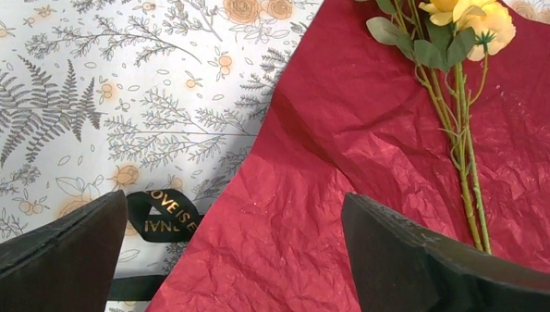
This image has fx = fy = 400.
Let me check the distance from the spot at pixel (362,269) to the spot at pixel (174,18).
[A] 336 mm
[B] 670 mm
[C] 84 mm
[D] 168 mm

A

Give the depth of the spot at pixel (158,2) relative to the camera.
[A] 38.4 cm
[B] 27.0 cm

A

